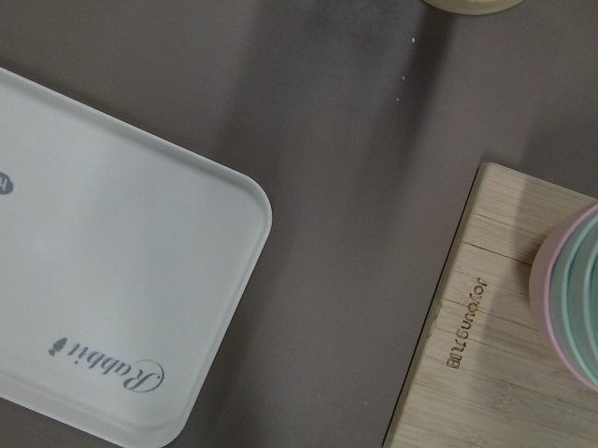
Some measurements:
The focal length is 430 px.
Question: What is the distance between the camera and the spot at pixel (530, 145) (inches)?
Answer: Depth: 13.2 inches.

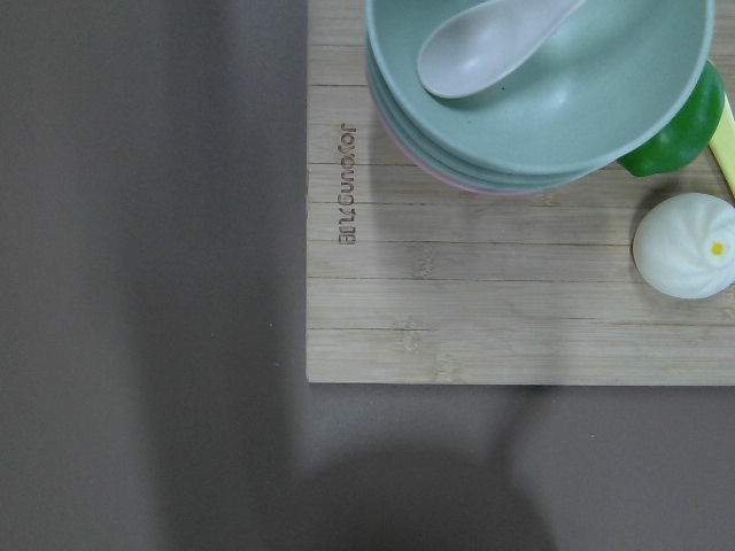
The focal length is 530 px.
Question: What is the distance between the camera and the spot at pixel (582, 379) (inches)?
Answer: Depth: 12.7 inches.

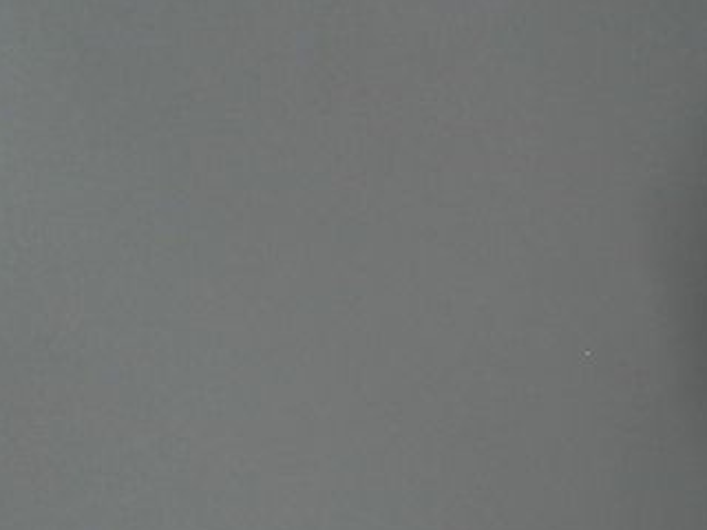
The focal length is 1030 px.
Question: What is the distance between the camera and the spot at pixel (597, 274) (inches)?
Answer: Depth: 15.3 inches.

